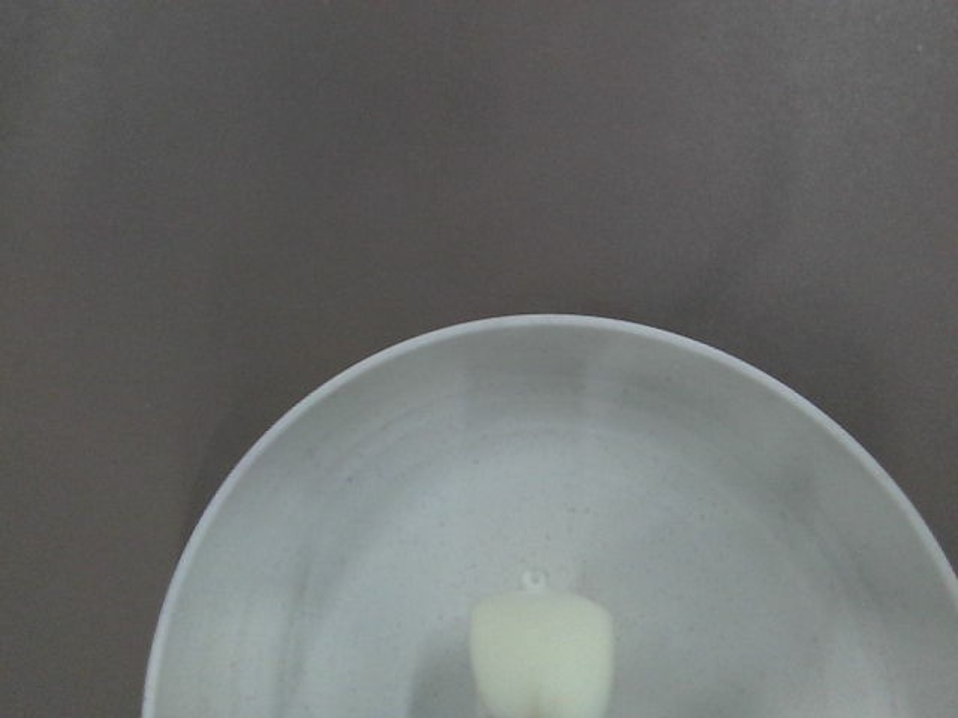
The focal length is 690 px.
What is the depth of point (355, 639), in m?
0.189
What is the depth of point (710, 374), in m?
0.169
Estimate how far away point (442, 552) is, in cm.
19.0
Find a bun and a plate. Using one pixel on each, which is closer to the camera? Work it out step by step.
Bun: at (544, 654), depth: about 15.8 cm
Plate: at (373, 494), depth: about 19.1 cm
Depths: 15.8 < 19.1
Closer to the camera: bun
